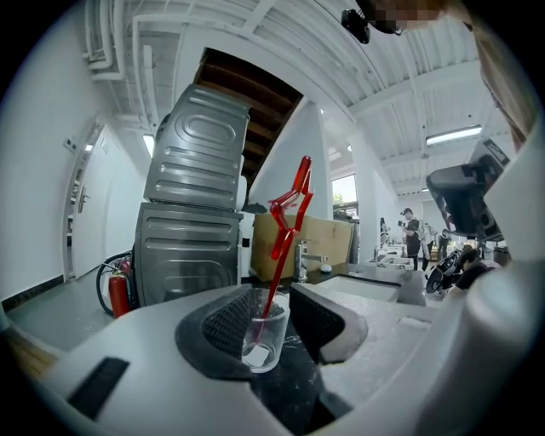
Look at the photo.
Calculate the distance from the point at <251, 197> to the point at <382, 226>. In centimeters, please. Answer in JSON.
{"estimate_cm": 513}
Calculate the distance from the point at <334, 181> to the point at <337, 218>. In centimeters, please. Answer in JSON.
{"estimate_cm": 540}
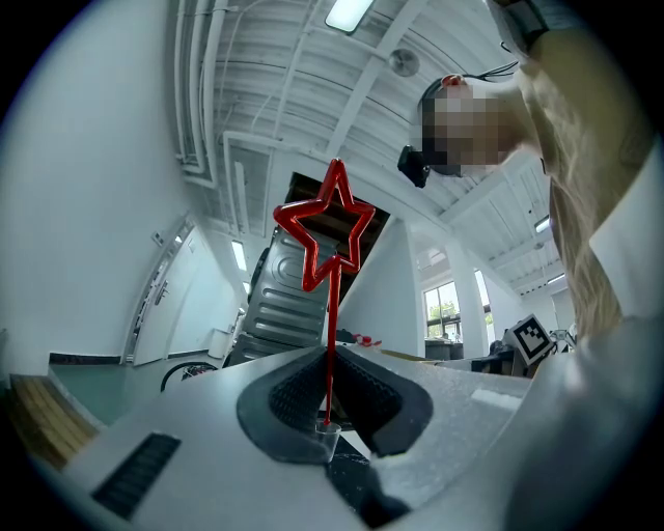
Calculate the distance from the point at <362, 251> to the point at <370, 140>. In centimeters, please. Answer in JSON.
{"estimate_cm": 140}
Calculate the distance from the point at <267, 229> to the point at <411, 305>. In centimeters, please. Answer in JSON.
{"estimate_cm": 222}
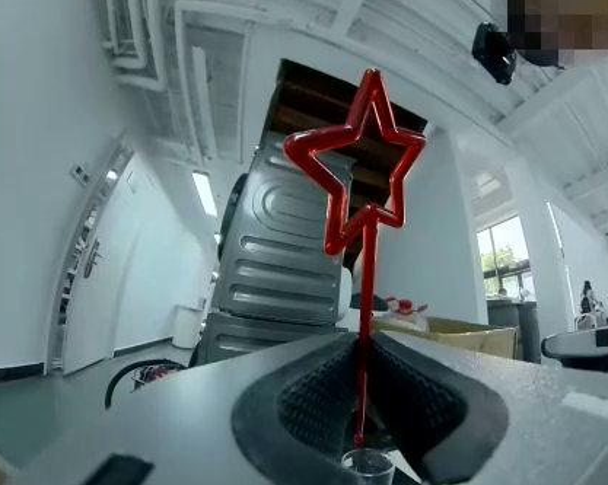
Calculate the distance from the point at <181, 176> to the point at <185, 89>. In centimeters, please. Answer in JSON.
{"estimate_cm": 176}
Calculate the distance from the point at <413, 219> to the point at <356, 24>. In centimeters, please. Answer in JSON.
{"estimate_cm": 159}
